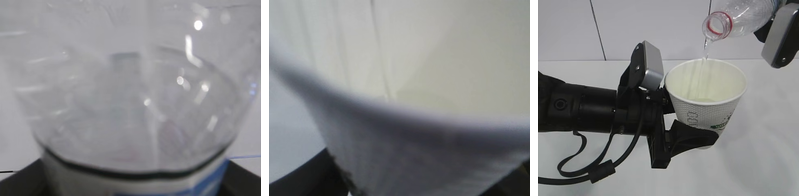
What is the depth value of the spot at pixel column 10, row 158?
44.2cm
Estimate the distance from the camera to the spot at pixel column 31, row 144.
45.2cm
Give me the depth of the spot at pixel column 27, row 141.
45.4cm
Give me the depth of the spot at pixel column 24, row 130.
46.2cm
What's the depth of the spot at pixel column 26, row 144 in this frame?
45.2cm
So is the spot at pixel column 24, row 128 further from the camera than 35cm, would you say?
yes
What's the range from the camera to the spot at pixel column 17, row 159?
44.2cm
